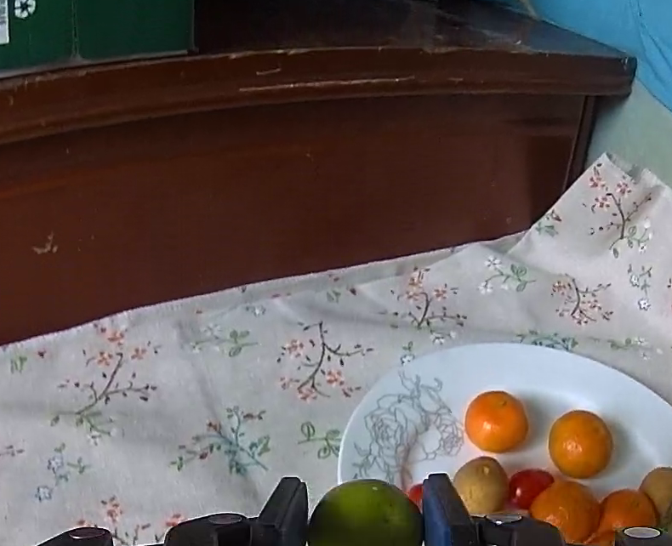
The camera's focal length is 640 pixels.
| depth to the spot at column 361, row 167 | 39 cm |
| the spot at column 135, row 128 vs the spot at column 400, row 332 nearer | the spot at column 135, row 128 |
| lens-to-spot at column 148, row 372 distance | 34 cm |
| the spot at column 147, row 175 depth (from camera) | 34 cm |
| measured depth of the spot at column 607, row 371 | 35 cm |
